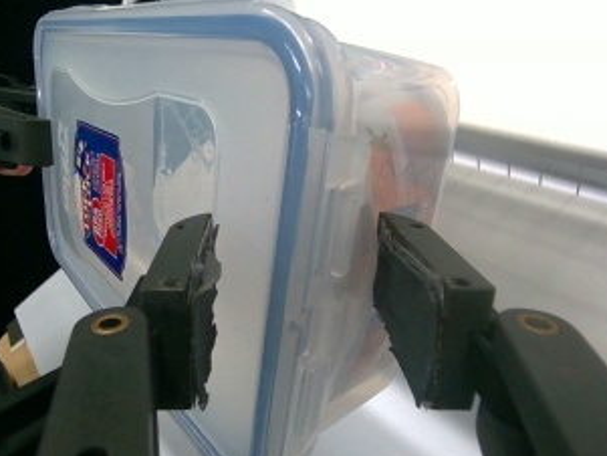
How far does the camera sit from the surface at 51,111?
0.223 m
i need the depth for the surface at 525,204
0.357 m
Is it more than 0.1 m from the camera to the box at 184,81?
yes
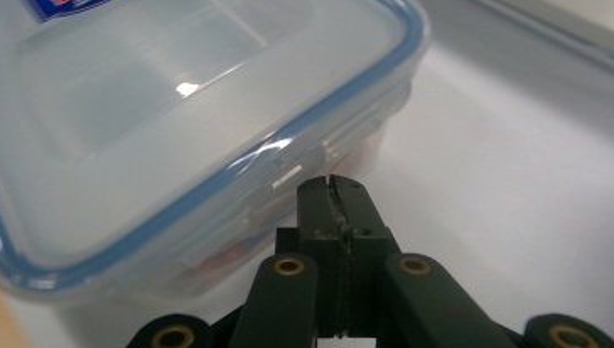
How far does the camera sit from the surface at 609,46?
0.174 m
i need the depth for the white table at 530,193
0.151 m
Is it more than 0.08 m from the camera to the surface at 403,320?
no
